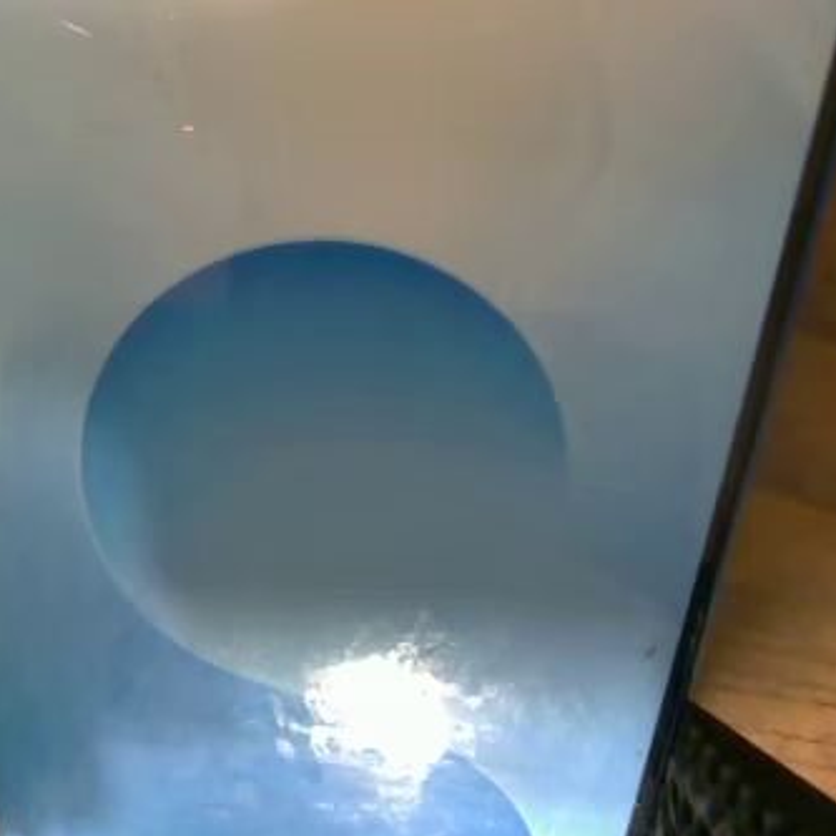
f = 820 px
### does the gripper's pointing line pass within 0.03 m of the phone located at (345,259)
no

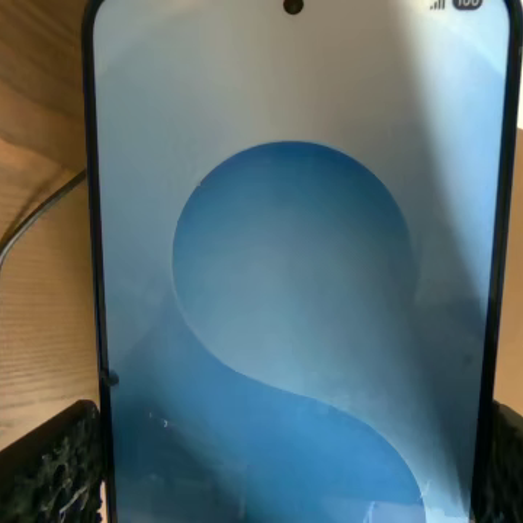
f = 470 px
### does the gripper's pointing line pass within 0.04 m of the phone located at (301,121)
no

